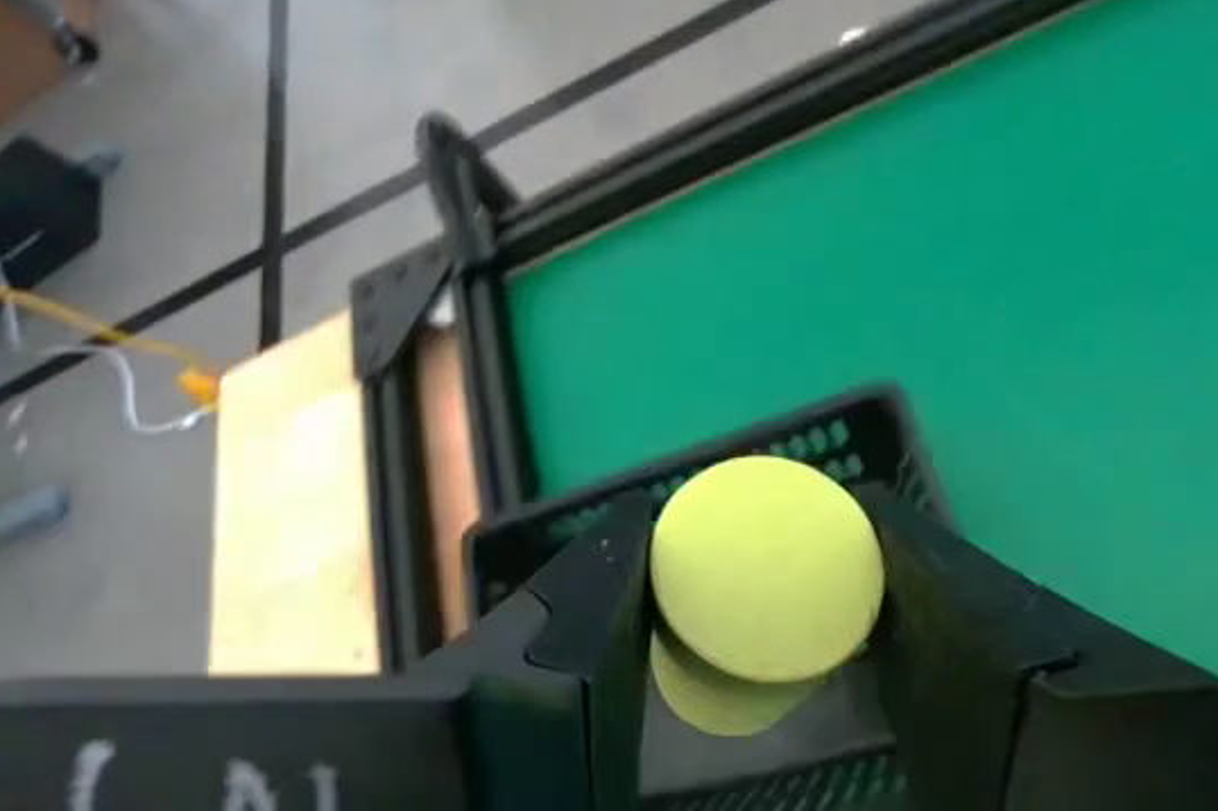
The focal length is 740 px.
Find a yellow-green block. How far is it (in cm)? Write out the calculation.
Pixel: (764, 560)
Edges: (767, 456), (767, 683)
Size in pixels = 683 - 456 = 227 px
Real size: about 2.7 cm
Depth = focal length * real size / size in pixels = 740 * 2.7 / 227 = 8.8 cm
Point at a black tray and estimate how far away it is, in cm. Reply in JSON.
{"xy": [863, 427], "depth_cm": 24.2}
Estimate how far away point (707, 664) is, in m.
0.09
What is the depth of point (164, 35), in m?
2.55
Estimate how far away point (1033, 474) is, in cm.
25.5
